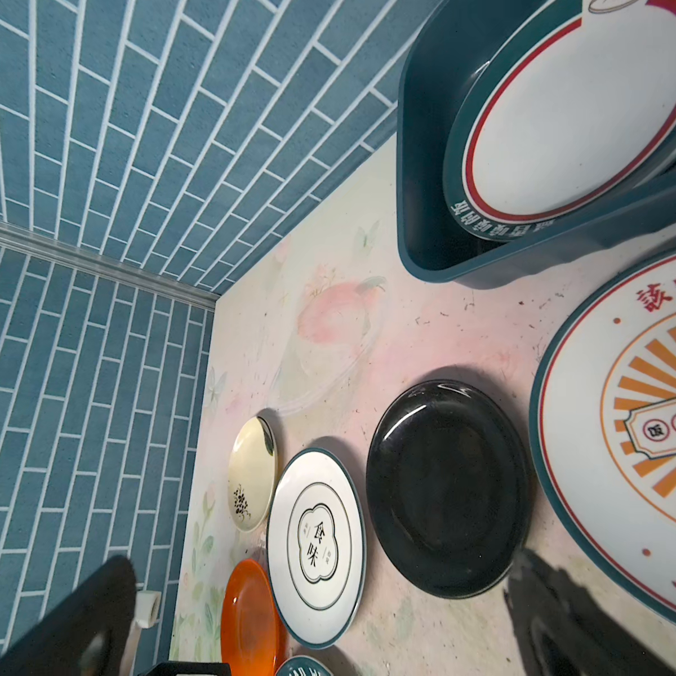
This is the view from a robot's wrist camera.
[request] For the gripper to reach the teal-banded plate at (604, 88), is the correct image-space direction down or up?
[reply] Up
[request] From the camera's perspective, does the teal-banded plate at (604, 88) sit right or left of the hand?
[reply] Right
